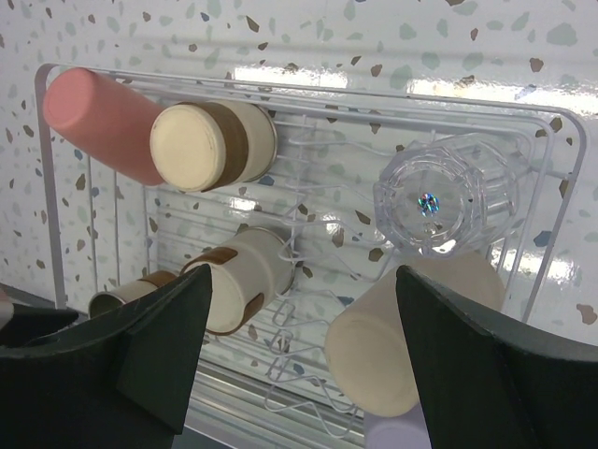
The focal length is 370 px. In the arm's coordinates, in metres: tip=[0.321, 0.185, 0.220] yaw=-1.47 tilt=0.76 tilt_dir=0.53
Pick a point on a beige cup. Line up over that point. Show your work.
Beige cup: pixel (105, 301)
Spot straight below the gripper: (388, 207)
Error right in the image ≈ -0.272 m
Error up in the image ≈ -0.101 m
Image right, in the arm's axes = (cos(yaw), sin(yaw)) = (cos(-1.47), sin(-1.47)) = (0.101, -0.995)
Image up, in the arm's axes = (-sin(yaw), cos(yaw)) = (0.995, 0.101)
Move = error right × image right + error up × image up = -0.272 × (0.101, -0.995) + (-0.101) × (0.995, 0.101) = (-0.128, 0.260) m
Goal = tip + move = (0.321, 0.185) + (-0.128, 0.260) = (0.193, 0.445) m
Length of the move = √((-0.128)² + 0.260²) = 0.290 m
Lined up to begin with (within 0.02 m)? 0.290 ≥ 0.02, so no
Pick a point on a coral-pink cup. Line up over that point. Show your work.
Coral-pink cup: pixel (106, 119)
Spot straight below the gripper: (388, 207)
Error right in the image ≈ -0.202 m
Error up in the image ≈ 0.075 m
Image right, in the arm's axes = (cos(yaw), sin(yaw)) = (cos(-1.47), sin(-1.47)) = (0.101, -0.995)
Image up, in the arm's axes = (-sin(yaw), cos(yaw)) = (0.995, 0.101)
Move = error right × image right + error up × image up = -0.202 × (0.101, -0.995) + 0.075 × (0.995, 0.101) = (0.054, 0.209) m
Goal = tip + move = (0.321, 0.185) + (0.054, 0.209) = (0.375, 0.394) m
Length of the move = √(0.054² + 0.209²) = 0.216 m
Lined up to begin with (within 0.02 m)? 0.216 ≥ 0.02, so no
